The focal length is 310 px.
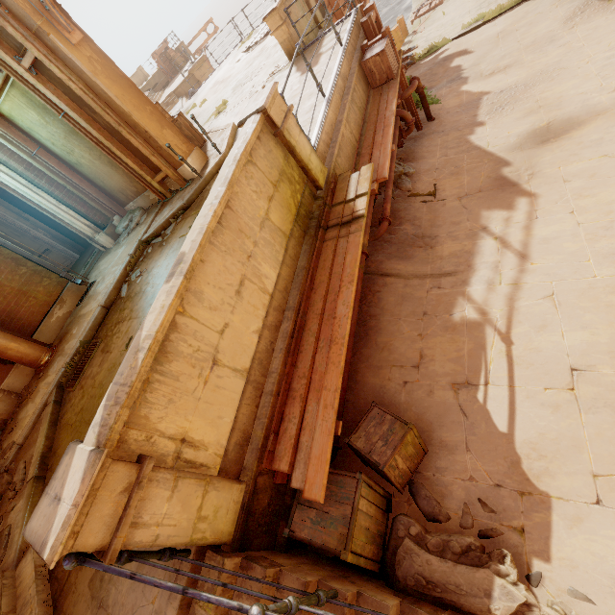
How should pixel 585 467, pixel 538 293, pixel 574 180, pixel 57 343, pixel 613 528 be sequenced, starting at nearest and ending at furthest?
1. pixel 613 528
2. pixel 585 467
3. pixel 538 293
4. pixel 574 180
5. pixel 57 343

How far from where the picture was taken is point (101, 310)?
701 centimetres

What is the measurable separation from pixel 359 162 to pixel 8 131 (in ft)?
27.8

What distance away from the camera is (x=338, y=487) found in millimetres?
3115

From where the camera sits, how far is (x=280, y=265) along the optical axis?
13.3 ft

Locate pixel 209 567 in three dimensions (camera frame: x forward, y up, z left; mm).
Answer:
(2436, -2059, 773)

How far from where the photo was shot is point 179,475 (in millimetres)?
2523

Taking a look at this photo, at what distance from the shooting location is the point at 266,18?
826 centimetres

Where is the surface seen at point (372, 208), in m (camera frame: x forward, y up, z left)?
(6.21, 2.01, -1.31)

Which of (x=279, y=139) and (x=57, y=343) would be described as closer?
(x=279, y=139)

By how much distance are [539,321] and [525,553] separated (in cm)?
258

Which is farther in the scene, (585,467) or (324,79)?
(324,79)

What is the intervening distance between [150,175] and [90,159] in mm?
1777

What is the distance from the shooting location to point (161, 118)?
737cm

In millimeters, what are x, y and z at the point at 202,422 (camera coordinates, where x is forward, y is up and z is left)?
(2857, -1067, 978)

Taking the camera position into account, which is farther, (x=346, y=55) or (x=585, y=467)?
(x=346, y=55)

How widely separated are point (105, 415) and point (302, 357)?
2065 mm

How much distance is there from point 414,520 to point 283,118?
518 centimetres

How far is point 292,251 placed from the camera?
4.30 meters

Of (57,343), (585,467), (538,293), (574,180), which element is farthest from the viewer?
(57,343)

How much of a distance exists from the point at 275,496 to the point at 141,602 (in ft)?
4.54

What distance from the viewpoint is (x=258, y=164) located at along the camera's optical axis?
3.96 metres

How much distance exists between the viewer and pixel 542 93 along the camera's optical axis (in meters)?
7.33
